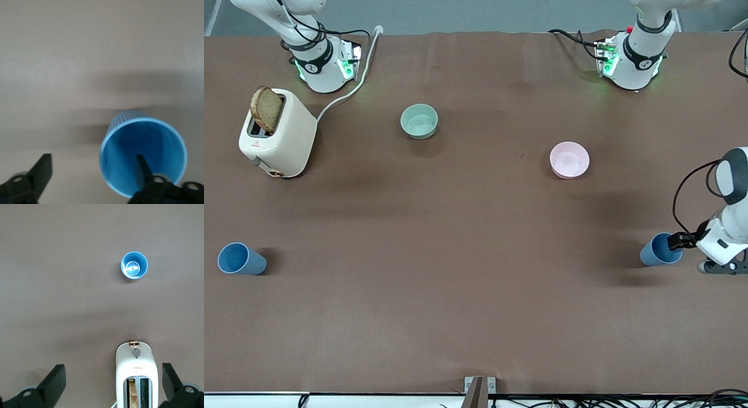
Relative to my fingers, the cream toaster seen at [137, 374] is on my right.
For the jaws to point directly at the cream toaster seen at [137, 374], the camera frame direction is down.
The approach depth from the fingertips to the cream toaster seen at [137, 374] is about 310 mm.
